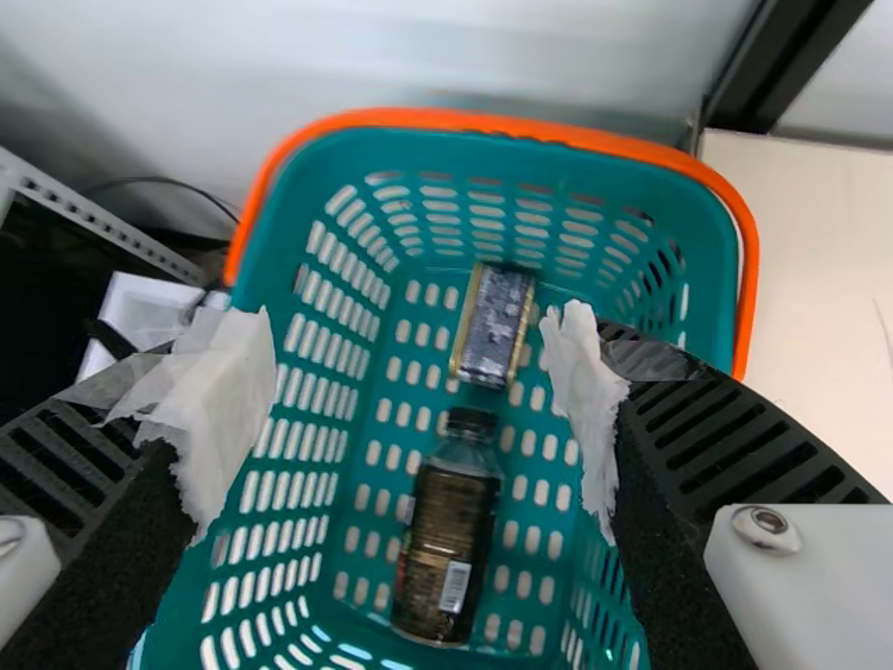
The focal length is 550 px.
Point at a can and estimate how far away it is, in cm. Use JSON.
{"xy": [496, 325], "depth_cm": 42.9}
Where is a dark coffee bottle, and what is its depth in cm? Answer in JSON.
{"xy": [449, 536], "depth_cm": 38.3}
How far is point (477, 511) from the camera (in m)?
0.386
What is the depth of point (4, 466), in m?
0.083
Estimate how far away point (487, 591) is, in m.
0.435
